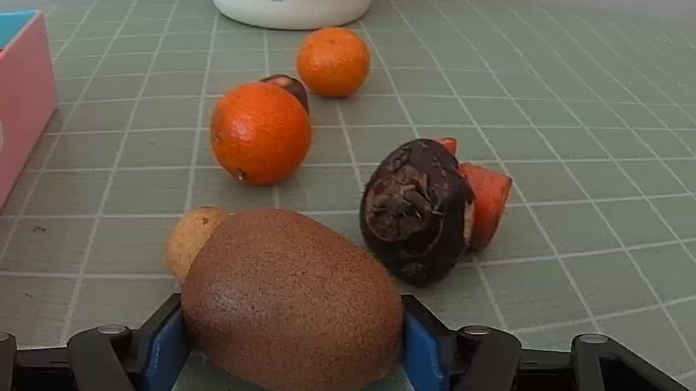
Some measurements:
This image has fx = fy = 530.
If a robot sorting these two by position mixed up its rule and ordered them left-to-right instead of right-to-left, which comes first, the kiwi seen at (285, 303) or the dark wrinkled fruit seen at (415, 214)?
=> The kiwi
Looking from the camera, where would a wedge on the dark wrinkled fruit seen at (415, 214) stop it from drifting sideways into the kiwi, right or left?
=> Left
